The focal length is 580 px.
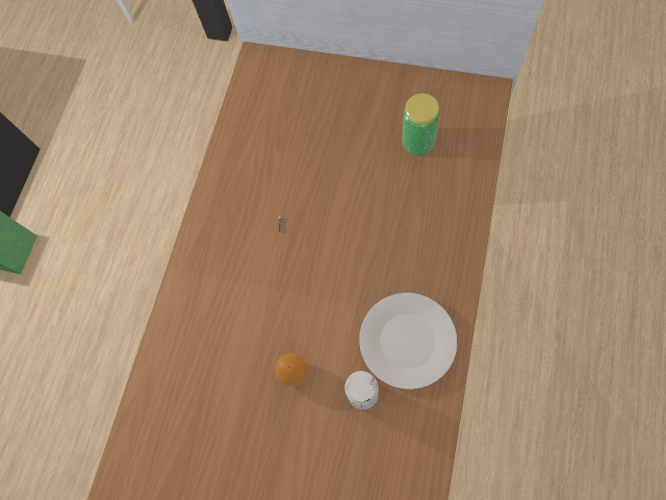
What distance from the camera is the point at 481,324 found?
209.7cm

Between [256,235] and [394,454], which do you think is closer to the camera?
[394,454]

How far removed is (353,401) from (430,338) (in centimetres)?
24.6

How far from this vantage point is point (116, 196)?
94.38 inches

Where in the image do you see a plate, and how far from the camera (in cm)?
(408, 341), 129.9 cm

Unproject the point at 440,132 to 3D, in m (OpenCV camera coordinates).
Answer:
(0.272, -0.296, 1.478)

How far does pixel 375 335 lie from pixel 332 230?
0.908 feet

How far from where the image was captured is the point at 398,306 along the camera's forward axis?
1321mm

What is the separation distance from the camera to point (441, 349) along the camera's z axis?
1.281 m

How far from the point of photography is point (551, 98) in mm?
2395

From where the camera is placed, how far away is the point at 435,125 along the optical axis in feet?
4.440

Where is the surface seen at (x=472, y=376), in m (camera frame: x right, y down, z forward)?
(0.488, 0.440, 2.037)

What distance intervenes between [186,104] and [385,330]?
1640 millimetres

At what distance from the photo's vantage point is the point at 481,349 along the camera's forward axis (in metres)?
2.067

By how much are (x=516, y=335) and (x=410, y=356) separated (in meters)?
0.925

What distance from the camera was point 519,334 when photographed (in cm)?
207.4

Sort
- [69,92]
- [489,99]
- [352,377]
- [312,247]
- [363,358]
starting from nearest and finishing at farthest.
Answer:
[352,377], [363,358], [312,247], [489,99], [69,92]

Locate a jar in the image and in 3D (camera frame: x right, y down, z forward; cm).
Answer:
(420, 124), at (20.0, -28.6, 133.2)

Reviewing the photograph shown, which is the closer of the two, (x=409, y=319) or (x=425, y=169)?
(x=409, y=319)
